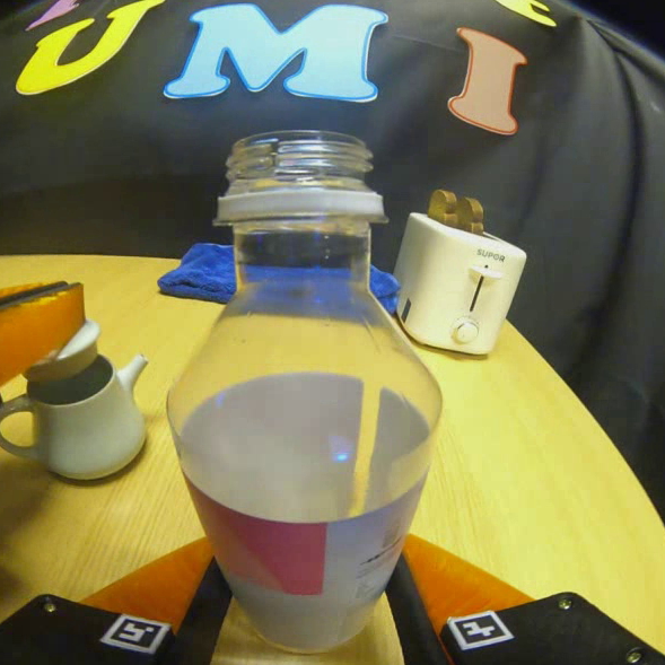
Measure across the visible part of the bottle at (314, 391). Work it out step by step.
Real size ≈ 5.6 cm
Edge pixels: (191, 360), (436, 422)
Size in pixels = √((436 - 191)² + (422 - 360)²) = 253 px
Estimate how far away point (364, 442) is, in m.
0.067
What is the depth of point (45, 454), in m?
0.185
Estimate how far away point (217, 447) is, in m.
0.069
